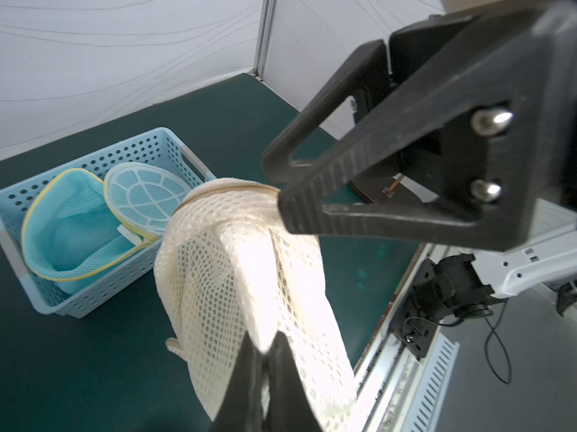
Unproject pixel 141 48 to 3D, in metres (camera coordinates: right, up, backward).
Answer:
(-0.338, 0.361, -0.517)

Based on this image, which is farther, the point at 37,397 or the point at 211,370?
the point at 37,397

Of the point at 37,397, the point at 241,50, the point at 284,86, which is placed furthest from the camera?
the point at 284,86

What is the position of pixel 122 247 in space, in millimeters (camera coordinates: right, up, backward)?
(-253, -45, -349)

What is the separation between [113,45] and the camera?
47.0 centimetres

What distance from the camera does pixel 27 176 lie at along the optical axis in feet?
1.37

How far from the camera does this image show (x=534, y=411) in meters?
0.47

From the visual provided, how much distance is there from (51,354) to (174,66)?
24.64 inches

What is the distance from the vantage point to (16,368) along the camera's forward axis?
0.29 meters

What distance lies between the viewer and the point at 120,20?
1.486 ft

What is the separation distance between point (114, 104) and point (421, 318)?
80.1 cm

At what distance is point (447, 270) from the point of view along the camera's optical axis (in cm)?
43.4

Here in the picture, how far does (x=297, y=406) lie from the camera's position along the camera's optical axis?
0.204ft

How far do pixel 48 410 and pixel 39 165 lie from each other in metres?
0.41

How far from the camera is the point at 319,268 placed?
124 millimetres

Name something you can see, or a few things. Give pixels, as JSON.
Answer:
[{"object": "cream mesh laundry bag", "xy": [242, 262]}]

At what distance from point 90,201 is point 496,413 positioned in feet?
2.51

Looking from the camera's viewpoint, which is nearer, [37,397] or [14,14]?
[37,397]
